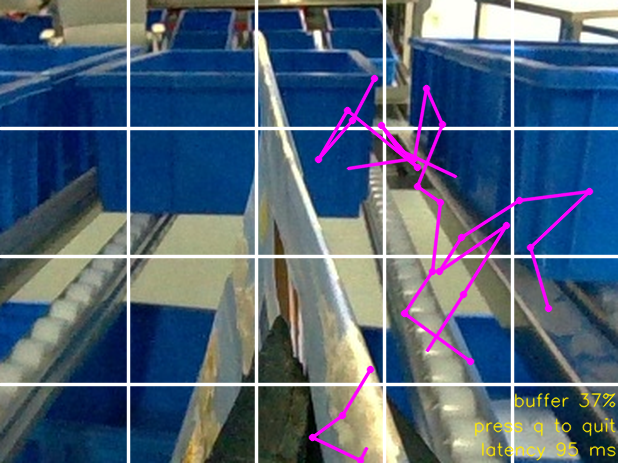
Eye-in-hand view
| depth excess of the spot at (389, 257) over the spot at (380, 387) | 64.1 centimetres. |
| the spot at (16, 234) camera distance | 65.0 centimetres. |
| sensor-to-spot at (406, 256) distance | 70.9 centimetres. |
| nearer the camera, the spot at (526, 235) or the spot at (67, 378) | The spot at (67, 378). |
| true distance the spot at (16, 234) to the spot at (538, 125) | 48.6 centimetres. |
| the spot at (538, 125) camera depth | 56.8 centimetres. |
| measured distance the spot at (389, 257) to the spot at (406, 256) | 2.1 centimetres. |
